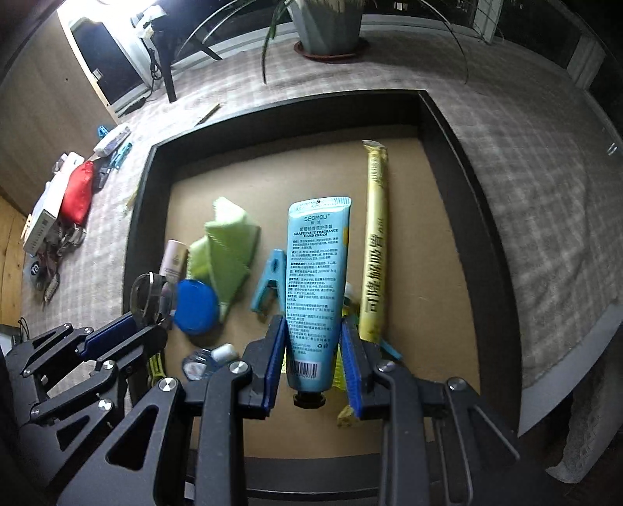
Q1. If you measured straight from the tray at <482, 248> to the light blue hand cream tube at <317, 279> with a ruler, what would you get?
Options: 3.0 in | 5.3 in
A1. 5.3 in

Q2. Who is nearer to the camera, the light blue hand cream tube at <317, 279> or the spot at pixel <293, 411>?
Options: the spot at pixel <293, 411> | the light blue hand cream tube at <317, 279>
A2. the light blue hand cream tube at <317, 279>

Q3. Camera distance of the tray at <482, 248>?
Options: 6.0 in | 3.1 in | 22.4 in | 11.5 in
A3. 6.0 in

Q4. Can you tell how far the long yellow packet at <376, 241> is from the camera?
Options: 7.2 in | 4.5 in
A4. 7.2 in

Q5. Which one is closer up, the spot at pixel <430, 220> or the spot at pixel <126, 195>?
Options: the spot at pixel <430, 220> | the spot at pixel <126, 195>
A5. the spot at pixel <430, 220>

